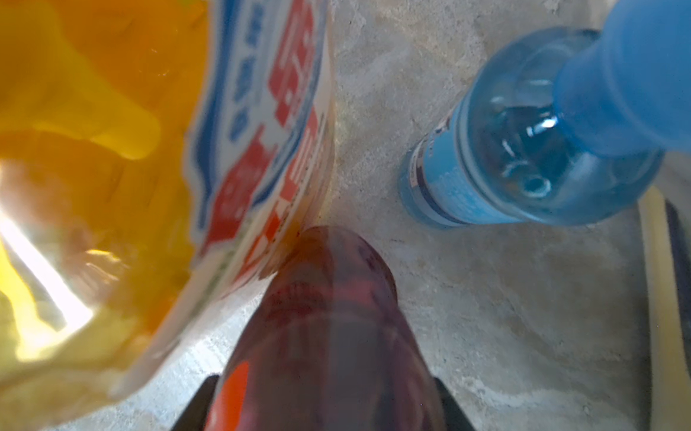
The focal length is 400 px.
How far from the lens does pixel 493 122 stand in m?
0.101

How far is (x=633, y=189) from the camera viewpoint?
98 millimetres

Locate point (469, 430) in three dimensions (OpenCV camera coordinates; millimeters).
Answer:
(21, 34, 72)

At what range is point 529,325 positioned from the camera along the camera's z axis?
229 millimetres

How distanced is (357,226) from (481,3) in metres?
0.148

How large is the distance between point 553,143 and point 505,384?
0.571 ft

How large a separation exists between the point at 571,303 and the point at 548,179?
0.530ft

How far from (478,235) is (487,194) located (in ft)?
0.396

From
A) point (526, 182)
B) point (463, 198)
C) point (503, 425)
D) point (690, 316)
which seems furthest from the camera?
point (503, 425)

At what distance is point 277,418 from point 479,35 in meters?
0.234

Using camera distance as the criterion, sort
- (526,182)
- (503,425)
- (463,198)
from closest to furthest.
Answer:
(526,182)
(463,198)
(503,425)

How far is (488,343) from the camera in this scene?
229 mm

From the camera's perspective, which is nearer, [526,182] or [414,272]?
[526,182]

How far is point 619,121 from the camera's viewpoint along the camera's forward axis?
69 millimetres

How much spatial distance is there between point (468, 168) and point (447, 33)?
152 millimetres

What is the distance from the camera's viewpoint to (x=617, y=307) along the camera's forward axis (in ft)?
0.755

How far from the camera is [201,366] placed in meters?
0.227

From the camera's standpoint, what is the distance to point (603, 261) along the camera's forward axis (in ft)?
0.757

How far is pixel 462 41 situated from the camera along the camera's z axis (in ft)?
0.769

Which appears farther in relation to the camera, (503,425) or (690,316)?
(503,425)

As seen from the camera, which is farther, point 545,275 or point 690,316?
point 545,275

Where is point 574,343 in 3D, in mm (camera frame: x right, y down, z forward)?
(125, 64, 229)

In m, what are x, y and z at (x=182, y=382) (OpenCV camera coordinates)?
(-0.091, 0.085, 0.227)
